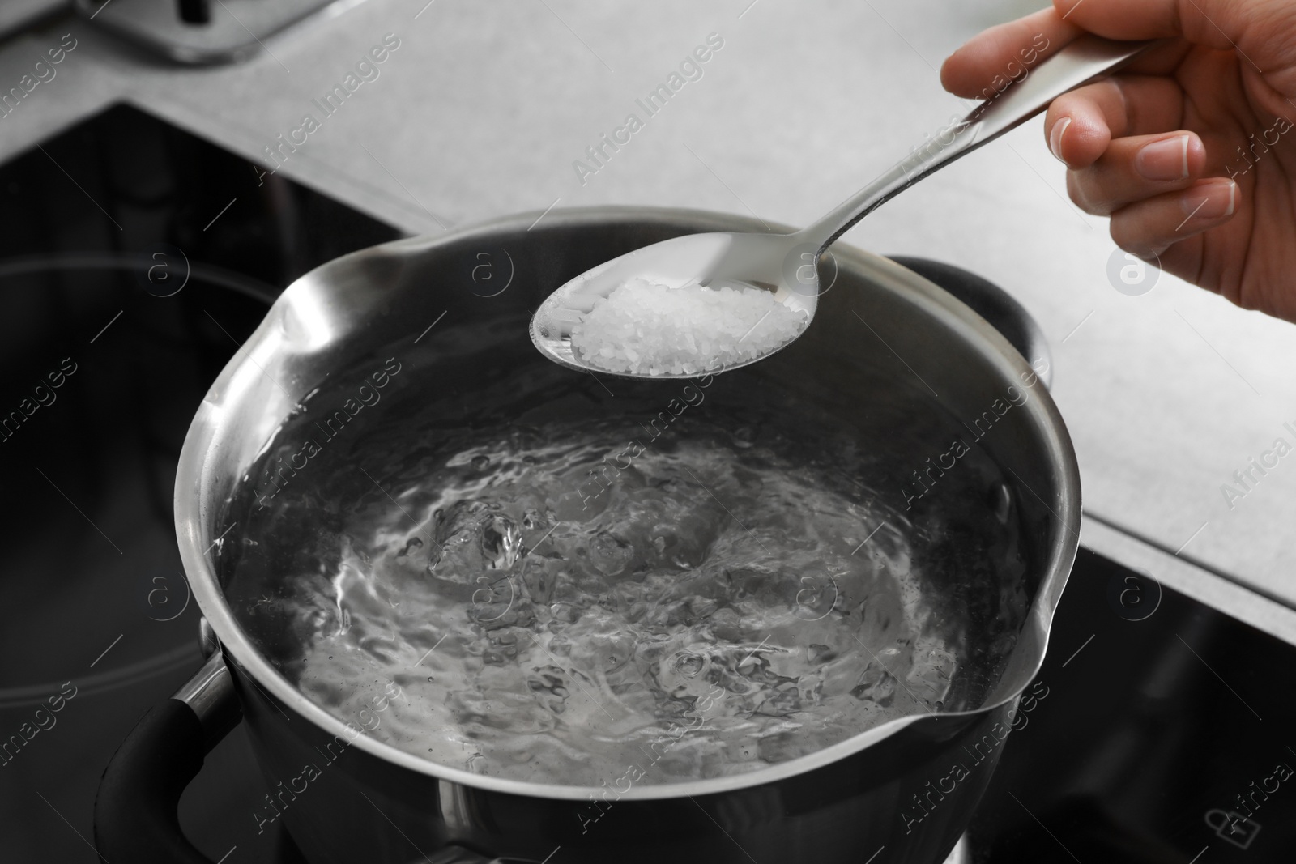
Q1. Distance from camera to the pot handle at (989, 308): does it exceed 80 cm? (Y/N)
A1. N

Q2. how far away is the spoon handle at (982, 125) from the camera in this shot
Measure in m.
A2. About 0.430 m from the camera.

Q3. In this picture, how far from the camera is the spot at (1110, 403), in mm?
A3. The depth is 535 mm.

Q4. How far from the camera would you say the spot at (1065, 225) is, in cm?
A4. 60.3 cm from the camera.

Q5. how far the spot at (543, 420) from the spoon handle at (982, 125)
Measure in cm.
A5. Best guess: 14.3 cm.

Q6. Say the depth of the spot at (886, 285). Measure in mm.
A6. It's about 435 mm away.

